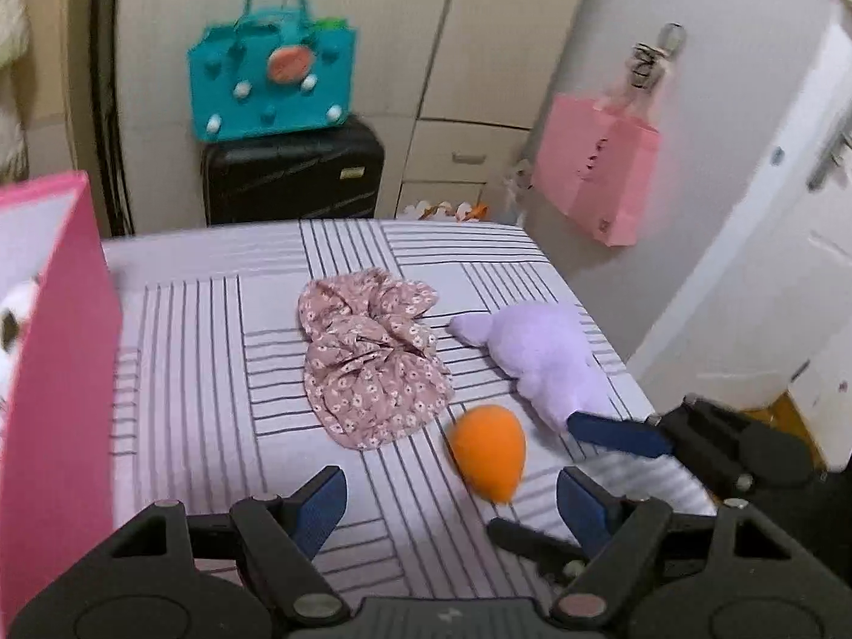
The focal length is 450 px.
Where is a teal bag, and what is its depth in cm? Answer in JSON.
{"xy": [275, 70], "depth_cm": 59.4}
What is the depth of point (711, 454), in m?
0.19
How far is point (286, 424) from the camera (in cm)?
24.0
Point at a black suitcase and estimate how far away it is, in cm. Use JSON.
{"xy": [319, 174], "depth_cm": 76.8}
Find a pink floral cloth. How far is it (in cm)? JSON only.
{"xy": [376, 381], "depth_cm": 24.9}
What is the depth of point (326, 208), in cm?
83.4
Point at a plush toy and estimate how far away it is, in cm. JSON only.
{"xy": [538, 343], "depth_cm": 28.4}
